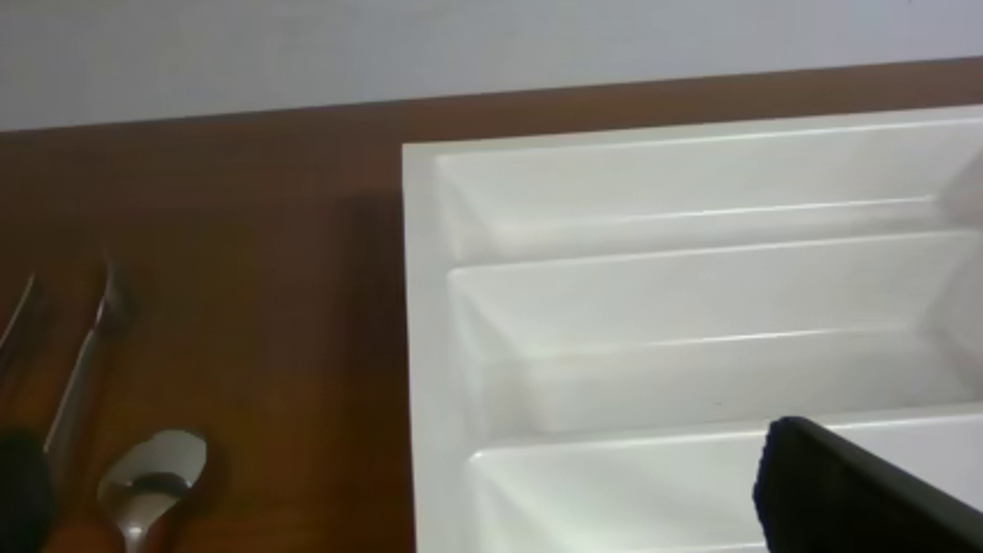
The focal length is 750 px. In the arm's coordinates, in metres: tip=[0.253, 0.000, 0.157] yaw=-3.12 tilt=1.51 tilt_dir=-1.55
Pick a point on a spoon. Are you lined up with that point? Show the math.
Spoon: at (153, 475)
Where the gripper would land if lowered straight down: below the picture
Offset right in the picture ≈ -0.116 m
Offset up in the picture ≈ 0.143 m
Picture right, in the arm's axes = (cos(yaw), sin(yaw)) = (cos(-3.12), sin(-3.12)) = (-1.000, -0.022)
Picture up, in the arm's axes = (-sin(yaw), cos(yaw)) = (0.022, -1.000)
Move = offset right × picture right + offset up × picture up = -0.116 × (-1.000, -0.022) + 0.143 × (0.022, -1.000) = (0.119, -0.140) m
Target = tip + move = (0.253, 0.000) + (0.119, -0.140) = (0.372, -0.140) m
Distance to move = √(0.119² + (-0.140)²) = 0.184 m
Lined up (within 0.02 m)? 0.184 ≥ 0.02, so no
